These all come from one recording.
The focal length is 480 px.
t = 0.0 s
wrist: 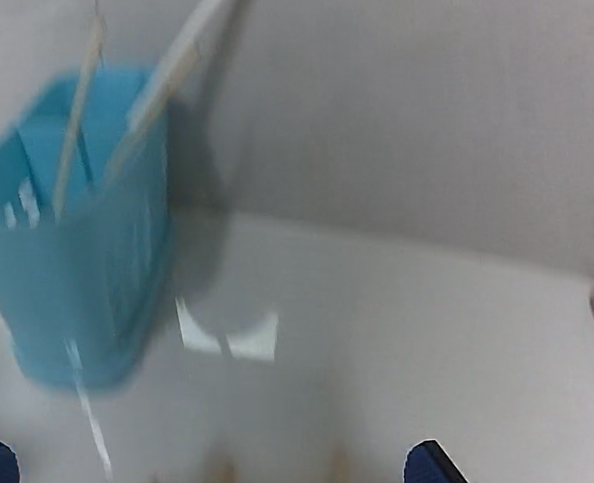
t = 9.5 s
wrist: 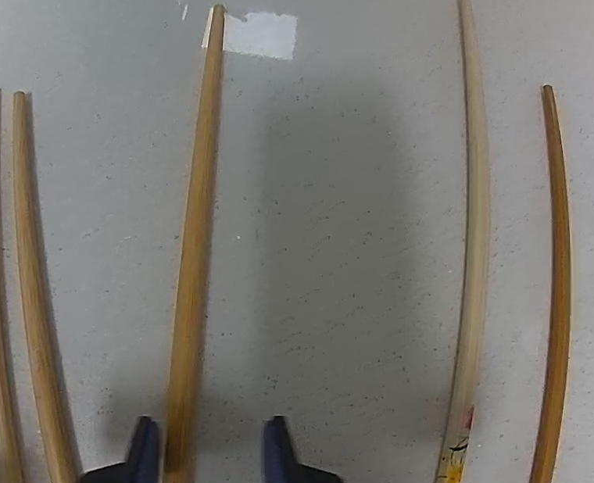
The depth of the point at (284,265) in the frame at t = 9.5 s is 0.131 m.
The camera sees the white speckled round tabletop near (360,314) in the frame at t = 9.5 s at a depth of 0.130 m.
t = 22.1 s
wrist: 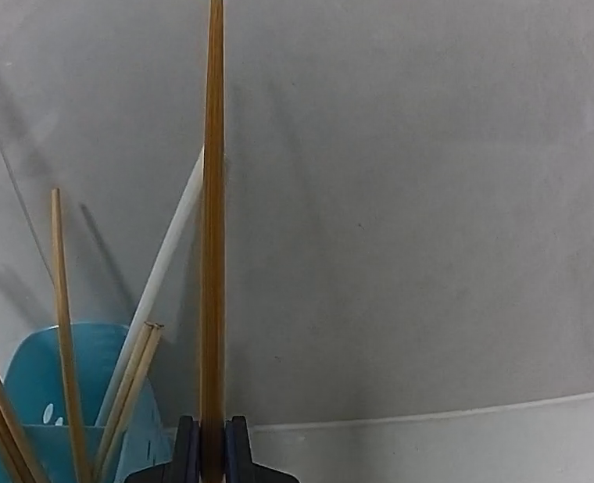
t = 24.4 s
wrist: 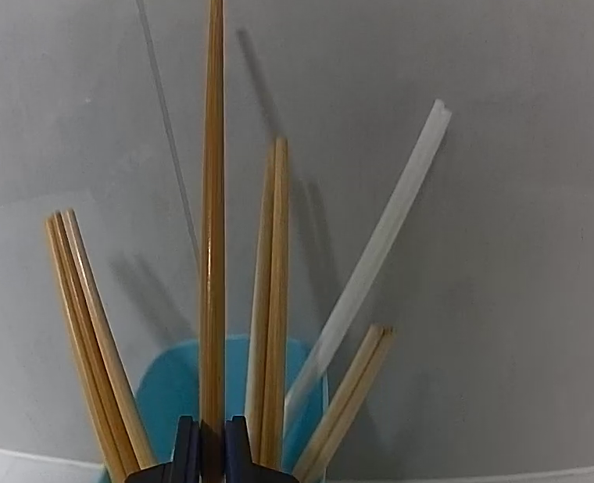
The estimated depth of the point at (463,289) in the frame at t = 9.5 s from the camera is 0.137 m.
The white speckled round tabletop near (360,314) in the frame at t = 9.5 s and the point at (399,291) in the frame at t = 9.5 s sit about 0.014 m from each other.
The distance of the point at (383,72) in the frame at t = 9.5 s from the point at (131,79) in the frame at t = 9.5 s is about 0.082 m.
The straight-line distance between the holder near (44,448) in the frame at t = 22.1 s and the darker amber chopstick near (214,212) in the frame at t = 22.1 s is 0.157 m.
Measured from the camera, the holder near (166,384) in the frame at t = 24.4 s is 0.191 m away.
